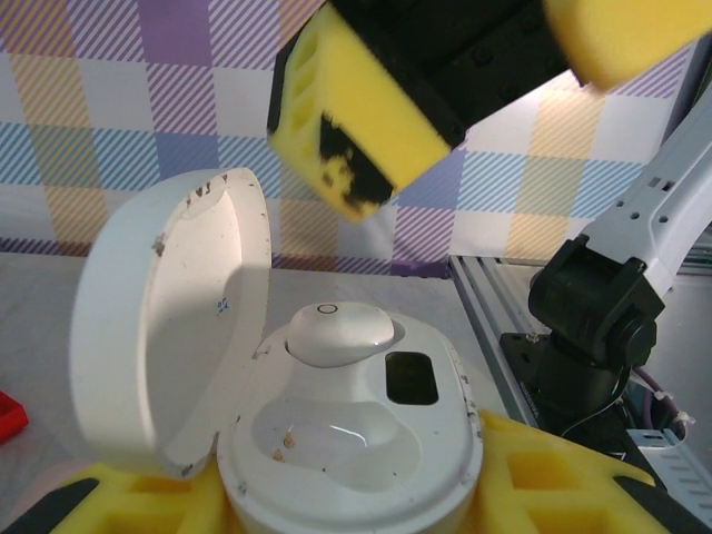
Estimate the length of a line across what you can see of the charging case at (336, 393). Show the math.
True span ≈ 5.4 cm
Edge pixels: (83, 272), (480, 462)
Span in the image = sqrt((480 - 83)^2 + (462 - 272)^2) = 440 px
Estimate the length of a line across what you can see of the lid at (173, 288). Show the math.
True span ≈ 3.9 cm
Edge pixels: (141, 464), (196, 171)
Span in the image = sqrt((196 - 141)^2 + (464 - 171)^2) = 298 px
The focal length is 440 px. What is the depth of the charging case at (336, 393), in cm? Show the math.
Depth = focal length * true span / span in the image = 440 * 5.4 / 440 = 5.4 cm
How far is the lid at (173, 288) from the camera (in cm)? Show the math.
Depth = focal length * true span / span in the image = 440 * 3.9 / 298 = 5.8 cm
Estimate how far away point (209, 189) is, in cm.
6.6
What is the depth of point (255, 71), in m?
0.571
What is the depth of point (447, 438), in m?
0.060
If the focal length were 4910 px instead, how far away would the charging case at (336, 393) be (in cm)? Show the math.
Depth = focal length * true span / span in the image = 4910 * 5.4 / 440 = 60.3 cm
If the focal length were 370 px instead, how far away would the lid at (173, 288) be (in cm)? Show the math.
Depth = focal length * true span / span in the image = 370 * 3.9 / 298 = 4.8 cm
